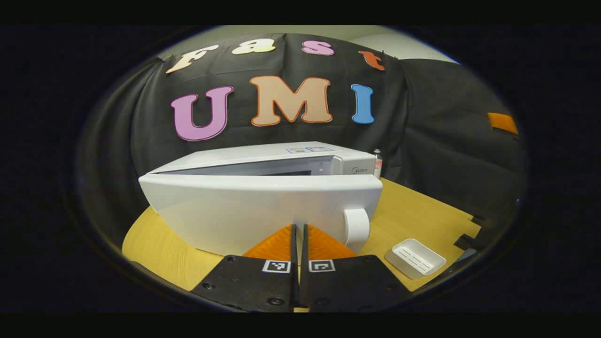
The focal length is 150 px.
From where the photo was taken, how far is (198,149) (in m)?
0.538

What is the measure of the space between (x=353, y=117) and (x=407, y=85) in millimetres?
503

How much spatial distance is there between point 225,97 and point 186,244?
23.79 inches

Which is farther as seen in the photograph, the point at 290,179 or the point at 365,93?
the point at 365,93

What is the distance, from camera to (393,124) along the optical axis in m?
0.761

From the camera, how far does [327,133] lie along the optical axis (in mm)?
688

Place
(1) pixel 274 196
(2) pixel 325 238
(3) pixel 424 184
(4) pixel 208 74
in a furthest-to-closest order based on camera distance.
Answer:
1. (3) pixel 424 184
2. (4) pixel 208 74
3. (1) pixel 274 196
4. (2) pixel 325 238

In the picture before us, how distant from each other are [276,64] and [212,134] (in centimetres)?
44.4

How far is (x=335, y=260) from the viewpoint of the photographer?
0.074 metres

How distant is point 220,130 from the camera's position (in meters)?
0.539

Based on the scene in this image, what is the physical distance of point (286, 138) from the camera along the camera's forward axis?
25.13 inches

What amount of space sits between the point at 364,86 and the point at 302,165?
28.72 inches

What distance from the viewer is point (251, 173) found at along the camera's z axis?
0.210 m

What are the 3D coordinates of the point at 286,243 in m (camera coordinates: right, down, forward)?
(-0.011, 0.064, 0.104)

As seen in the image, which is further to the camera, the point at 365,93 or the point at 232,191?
the point at 365,93

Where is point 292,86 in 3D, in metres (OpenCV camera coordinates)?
(-0.033, -0.420, 0.553)

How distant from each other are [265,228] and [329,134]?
2.060 feet

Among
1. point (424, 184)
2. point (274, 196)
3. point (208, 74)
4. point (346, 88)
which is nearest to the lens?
point (274, 196)

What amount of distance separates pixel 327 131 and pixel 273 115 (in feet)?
0.876

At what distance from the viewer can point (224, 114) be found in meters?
0.518

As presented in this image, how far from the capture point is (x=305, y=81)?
55.5 centimetres

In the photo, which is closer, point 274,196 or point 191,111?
point 274,196

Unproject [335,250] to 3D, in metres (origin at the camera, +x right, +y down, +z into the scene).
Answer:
(0.026, 0.067, 0.094)
